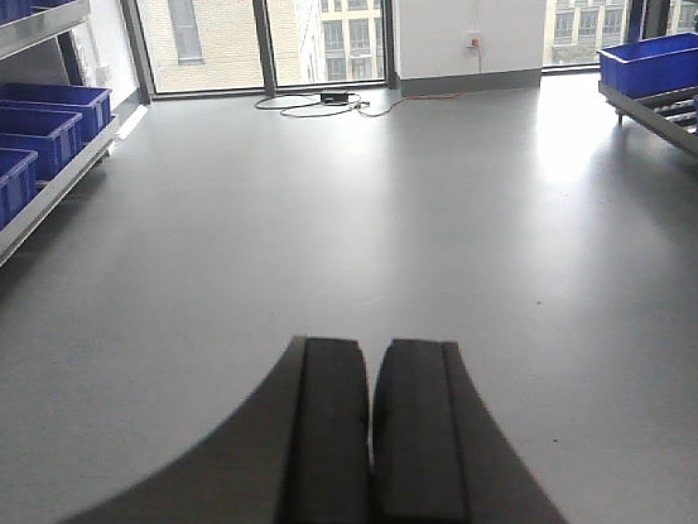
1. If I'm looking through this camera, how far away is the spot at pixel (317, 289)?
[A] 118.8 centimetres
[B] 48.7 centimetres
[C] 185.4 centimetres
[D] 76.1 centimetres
C
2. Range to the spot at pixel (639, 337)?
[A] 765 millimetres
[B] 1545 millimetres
B
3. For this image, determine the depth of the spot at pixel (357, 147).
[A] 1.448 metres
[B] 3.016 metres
B
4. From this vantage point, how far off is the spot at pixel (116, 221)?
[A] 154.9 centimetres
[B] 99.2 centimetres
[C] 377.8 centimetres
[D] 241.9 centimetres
D
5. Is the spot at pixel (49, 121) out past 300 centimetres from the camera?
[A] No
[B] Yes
A
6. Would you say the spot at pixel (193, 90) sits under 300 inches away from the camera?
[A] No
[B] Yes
B
